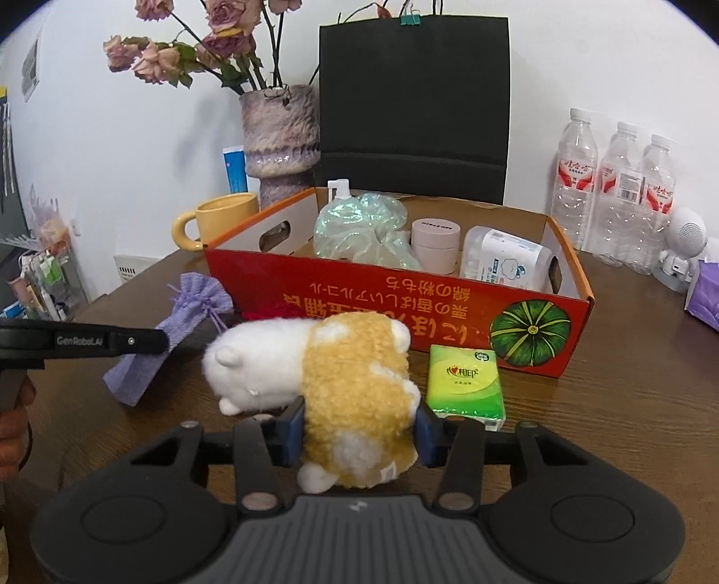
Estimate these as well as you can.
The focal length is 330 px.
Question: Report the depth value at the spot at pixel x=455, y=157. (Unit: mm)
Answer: 362mm

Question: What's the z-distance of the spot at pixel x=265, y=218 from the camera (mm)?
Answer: 361mm

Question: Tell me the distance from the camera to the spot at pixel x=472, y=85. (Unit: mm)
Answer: 303mm

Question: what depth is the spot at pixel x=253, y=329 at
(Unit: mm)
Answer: 167mm

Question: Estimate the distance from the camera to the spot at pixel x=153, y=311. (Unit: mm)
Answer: 338mm

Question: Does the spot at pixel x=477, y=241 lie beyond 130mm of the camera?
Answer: yes

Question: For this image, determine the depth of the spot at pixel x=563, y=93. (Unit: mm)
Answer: 335mm

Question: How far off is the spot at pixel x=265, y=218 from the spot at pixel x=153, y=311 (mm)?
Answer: 173mm

